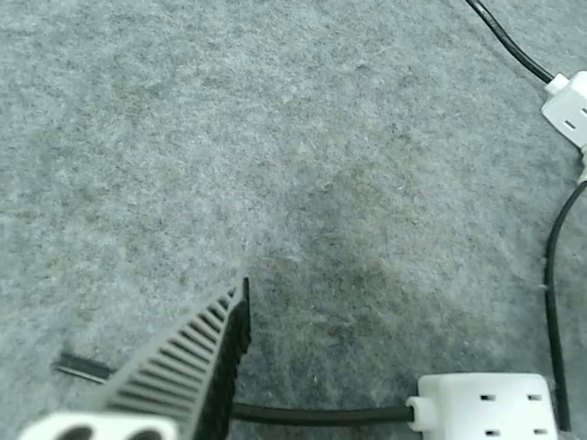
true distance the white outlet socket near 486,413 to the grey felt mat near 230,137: 15.1 cm
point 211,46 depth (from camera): 20.7 cm
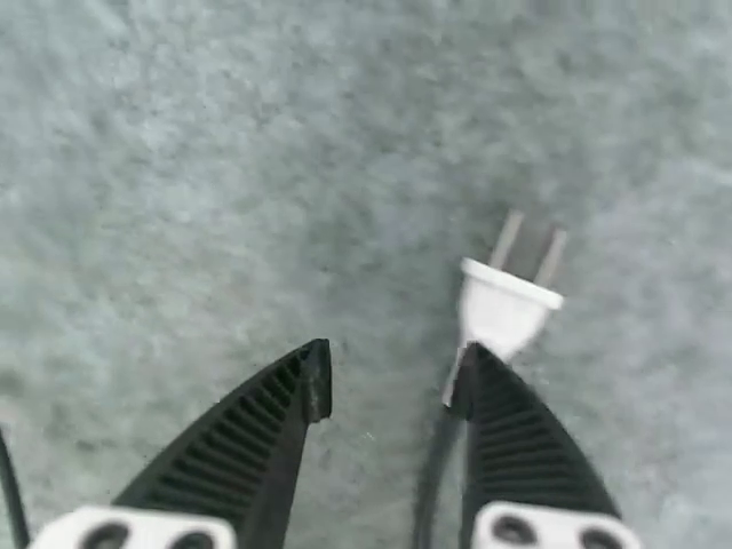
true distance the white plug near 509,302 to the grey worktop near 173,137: 9.8 cm
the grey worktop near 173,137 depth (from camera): 13.6 cm
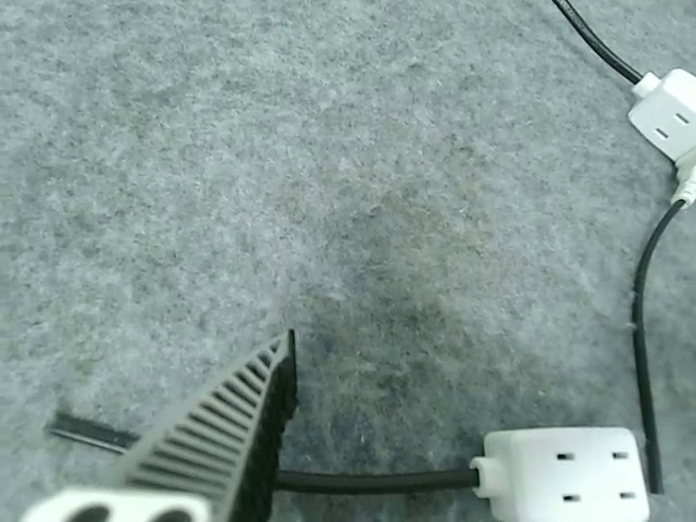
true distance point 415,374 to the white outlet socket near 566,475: 5.4 cm
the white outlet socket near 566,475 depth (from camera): 15.0 cm
